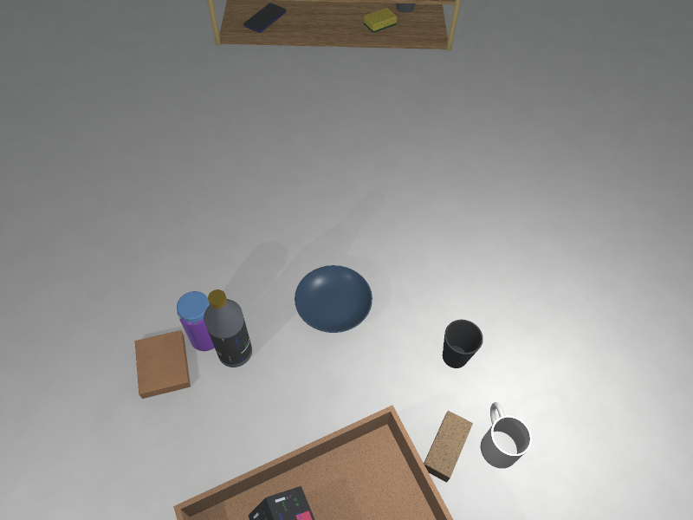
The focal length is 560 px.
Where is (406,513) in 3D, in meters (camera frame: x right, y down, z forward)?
(0.104, 0.439, 0.968)

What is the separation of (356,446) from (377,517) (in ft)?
0.411

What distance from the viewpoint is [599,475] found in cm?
101.4

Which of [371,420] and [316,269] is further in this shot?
[316,269]

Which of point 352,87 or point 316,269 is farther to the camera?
point 352,87

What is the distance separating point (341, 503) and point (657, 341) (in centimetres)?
73.2

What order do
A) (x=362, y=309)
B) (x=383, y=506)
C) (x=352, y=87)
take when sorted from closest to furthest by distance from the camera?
(x=383, y=506) < (x=362, y=309) < (x=352, y=87)

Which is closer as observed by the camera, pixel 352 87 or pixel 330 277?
pixel 330 277

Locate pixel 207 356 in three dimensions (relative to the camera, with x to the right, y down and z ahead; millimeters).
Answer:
(-280, 195, 1126)

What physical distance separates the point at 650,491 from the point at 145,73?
1.597 metres

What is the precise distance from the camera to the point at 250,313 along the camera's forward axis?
3.881 ft

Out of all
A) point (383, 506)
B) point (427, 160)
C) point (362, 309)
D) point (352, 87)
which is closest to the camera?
point (383, 506)

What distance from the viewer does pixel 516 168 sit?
56.46 inches

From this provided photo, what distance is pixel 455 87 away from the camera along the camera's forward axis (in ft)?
5.274

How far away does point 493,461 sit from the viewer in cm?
100.1

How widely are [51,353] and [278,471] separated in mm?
528

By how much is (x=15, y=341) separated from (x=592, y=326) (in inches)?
47.05

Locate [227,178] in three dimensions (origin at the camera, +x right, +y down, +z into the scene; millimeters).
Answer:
(-297, -202, 1392)

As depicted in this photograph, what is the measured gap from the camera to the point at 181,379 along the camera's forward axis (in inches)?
42.15

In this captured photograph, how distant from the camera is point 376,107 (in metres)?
1.551

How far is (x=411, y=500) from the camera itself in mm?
980

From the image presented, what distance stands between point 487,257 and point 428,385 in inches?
13.61

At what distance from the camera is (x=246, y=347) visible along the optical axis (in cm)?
108.2
